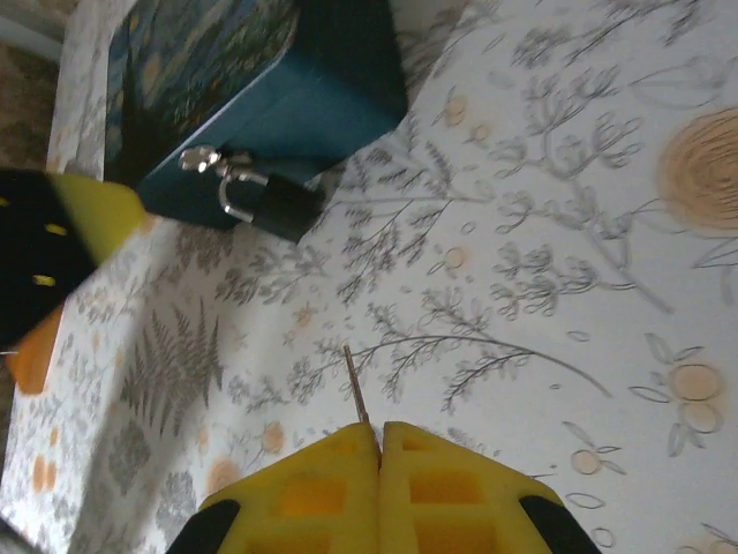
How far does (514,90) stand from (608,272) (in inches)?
3.34

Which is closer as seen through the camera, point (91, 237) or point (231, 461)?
point (91, 237)

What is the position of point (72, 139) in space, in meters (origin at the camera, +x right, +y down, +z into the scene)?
(-0.392, -0.179, 0.581)

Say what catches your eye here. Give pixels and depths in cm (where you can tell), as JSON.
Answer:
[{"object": "key", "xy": [359, 387]}, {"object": "blue starry-night box", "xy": [287, 81], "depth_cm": 17.8}, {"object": "padlock", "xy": [271, 203], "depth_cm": 23.8}]

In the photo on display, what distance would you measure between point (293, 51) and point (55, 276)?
12.2cm

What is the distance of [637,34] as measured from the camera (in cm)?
15.7

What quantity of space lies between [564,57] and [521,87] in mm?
18

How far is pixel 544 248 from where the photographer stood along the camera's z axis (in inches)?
6.62

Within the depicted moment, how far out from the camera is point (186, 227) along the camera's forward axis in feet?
1.143

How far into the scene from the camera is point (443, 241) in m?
0.197

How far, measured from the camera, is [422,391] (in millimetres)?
193

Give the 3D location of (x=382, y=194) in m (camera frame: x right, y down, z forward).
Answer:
(0.005, -0.041, 0.224)

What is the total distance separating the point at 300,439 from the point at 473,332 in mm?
115

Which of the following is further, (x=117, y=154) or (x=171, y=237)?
(x=171, y=237)

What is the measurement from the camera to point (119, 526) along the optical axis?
35.3 cm

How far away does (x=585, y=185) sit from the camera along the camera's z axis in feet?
0.531

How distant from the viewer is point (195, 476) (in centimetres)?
29.5
